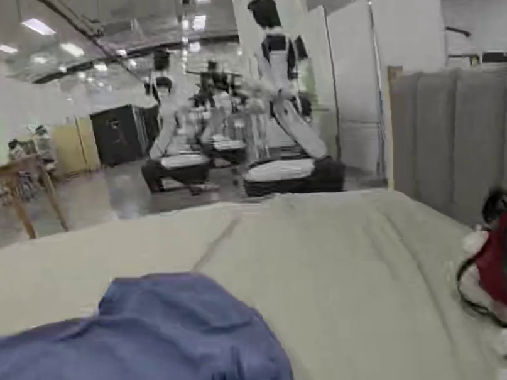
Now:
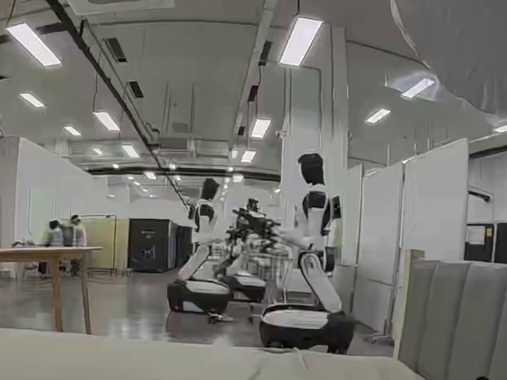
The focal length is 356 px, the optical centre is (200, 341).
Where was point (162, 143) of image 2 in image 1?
[104, 32]
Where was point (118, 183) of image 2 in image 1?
[71, 84]
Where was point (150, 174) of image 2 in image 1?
[101, 66]
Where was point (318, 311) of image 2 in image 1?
[303, 159]
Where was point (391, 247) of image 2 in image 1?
[370, 86]
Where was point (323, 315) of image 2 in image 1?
[309, 162]
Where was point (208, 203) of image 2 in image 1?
[163, 74]
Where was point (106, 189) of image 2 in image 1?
[60, 94]
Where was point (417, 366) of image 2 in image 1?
[417, 192]
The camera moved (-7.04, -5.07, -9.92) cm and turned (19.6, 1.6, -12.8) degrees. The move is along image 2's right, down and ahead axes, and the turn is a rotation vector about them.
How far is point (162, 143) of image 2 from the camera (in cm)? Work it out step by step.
Same point in image 1: (104, 32)
Lens distortion: too large to triangulate
Depth ≈ 798.4 cm
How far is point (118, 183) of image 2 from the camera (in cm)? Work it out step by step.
Same point in image 1: (71, 84)
Lens distortion: too large to triangulate
Depth ≈ 791.8 cm
